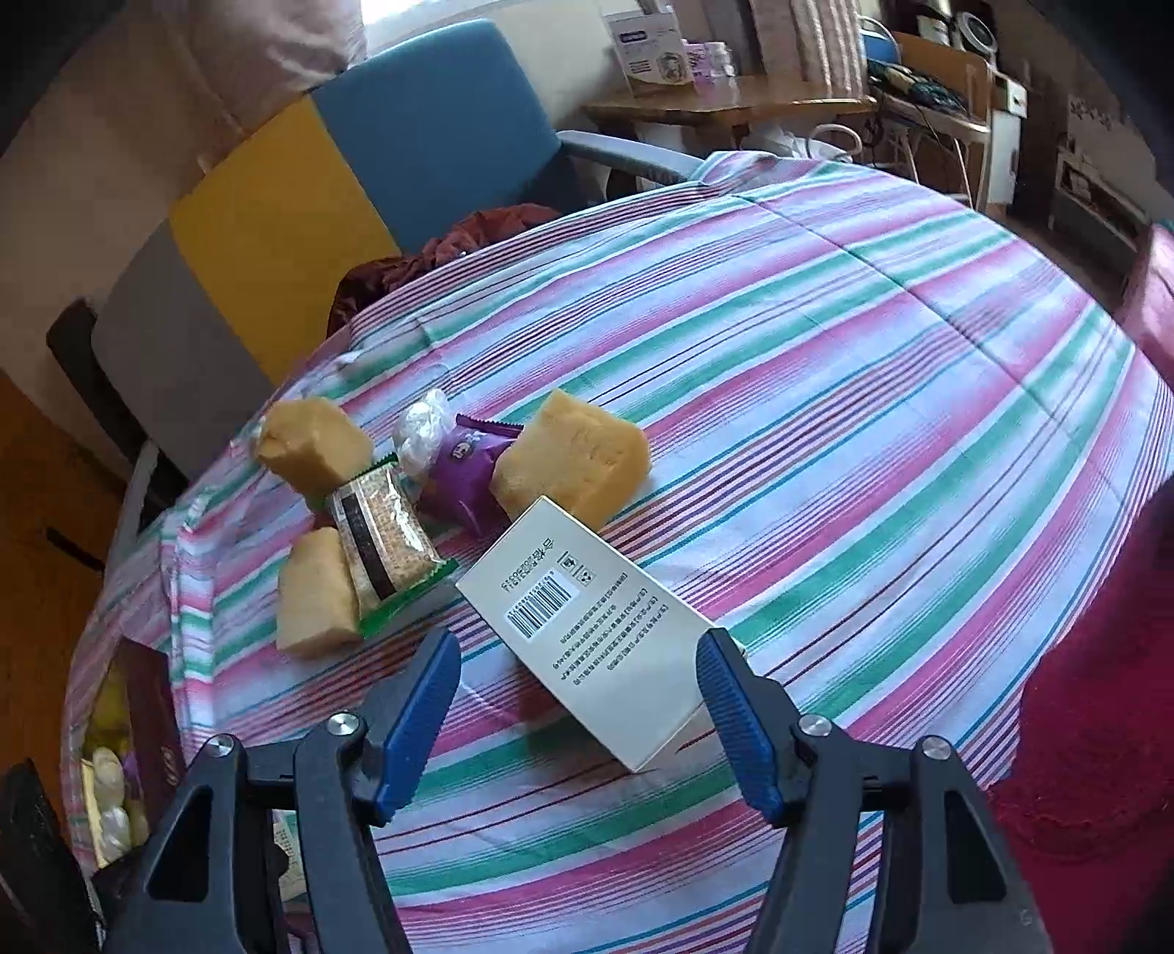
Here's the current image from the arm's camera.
**Question:** need width of the white box at x=599, y=630
Give it in centimeters. Roughly is fine.
**Answer:** 5 cm

**Question:** How long would a straight line from the white box at x=599, y=630 to the sponges at x=573, y=458 be in centimeters? Roughly is fine.
**Answer:** 9 cm

**Question:** Please identify which of the white box at x=599, y=630 and the sponges at x=573, y=458 is nearest the camera.
**Answer:** the white box

